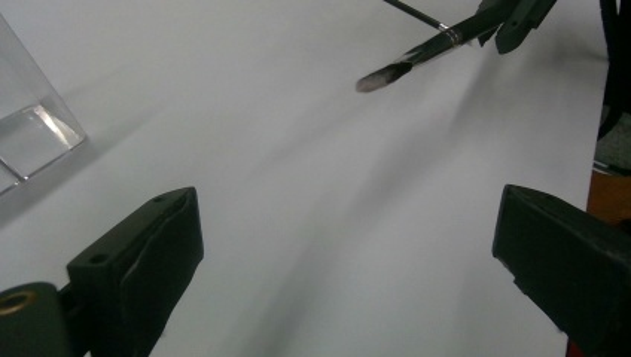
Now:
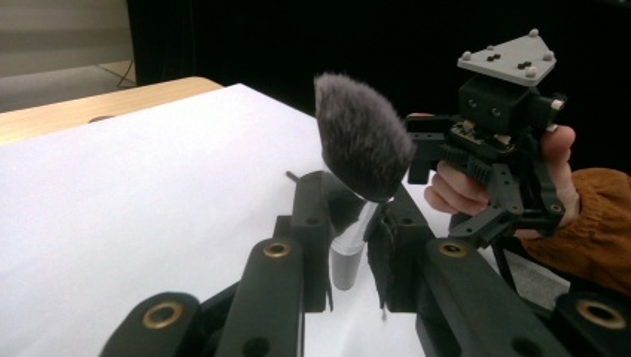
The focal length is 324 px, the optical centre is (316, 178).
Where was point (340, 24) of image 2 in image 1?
out of view
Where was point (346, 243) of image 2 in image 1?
moved
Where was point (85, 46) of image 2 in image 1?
out of view
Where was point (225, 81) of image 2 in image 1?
out of view
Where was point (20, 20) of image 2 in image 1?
out of view
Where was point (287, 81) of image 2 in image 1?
out of view
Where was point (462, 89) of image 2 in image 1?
moved
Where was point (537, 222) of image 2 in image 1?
moved
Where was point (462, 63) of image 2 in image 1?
moved
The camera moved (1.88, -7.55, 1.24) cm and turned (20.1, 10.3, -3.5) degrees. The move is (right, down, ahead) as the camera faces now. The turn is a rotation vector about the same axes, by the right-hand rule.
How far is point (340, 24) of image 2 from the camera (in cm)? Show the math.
Match in image 1: out of view, so can't triangulate
Depth by eye ≈ 99.2 cm
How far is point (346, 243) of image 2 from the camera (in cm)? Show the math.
Match in image 1: it moved, so can't triangulate
Depth by eye ≈ 9.0 cm
